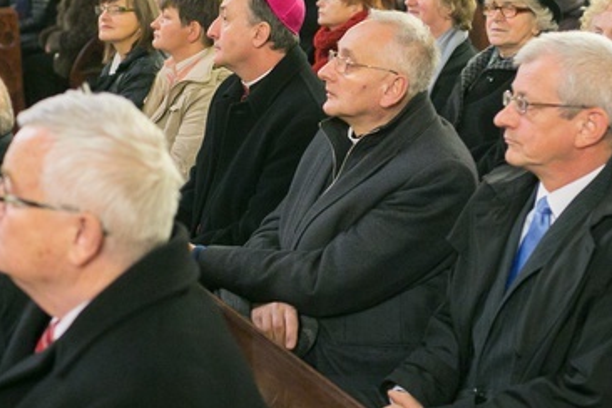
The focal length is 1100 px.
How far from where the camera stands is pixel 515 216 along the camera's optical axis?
95.4 inches

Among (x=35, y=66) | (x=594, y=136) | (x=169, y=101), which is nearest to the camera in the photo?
(x=594, y=136)

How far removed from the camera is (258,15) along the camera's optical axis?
3.47m

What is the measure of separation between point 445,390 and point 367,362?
324 millimetres

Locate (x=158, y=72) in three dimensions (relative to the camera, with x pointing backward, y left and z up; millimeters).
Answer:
(-4507, 611, 542)

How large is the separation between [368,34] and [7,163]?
4.38ft

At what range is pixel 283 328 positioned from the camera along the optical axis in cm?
273

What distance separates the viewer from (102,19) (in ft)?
15.2

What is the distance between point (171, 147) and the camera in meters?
3.92

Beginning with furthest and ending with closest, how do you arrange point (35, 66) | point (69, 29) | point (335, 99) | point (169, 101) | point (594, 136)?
1. point (35, 66)
2. point (69, 29)
3. point (169, 101)
4. point (335, 99)
5. point (594, 136)

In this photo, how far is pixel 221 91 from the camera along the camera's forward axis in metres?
3.58

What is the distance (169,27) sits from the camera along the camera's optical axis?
4.10 metres

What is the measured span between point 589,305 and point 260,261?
896mm

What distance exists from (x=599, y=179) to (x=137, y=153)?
1.08 m

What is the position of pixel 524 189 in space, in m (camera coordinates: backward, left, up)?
(-2.44, -0.48, 0.03)

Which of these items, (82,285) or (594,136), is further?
(594,136)

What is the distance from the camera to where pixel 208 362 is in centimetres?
154

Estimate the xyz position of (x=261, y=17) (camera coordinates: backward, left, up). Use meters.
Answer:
(-3.47, 0.14, 0.59)

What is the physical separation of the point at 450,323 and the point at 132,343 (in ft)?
3.75

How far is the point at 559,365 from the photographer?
7.29 ft

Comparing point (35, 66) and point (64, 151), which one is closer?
point (64, 151)

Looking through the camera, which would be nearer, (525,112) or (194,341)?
(194,341)

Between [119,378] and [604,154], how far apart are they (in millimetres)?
1261
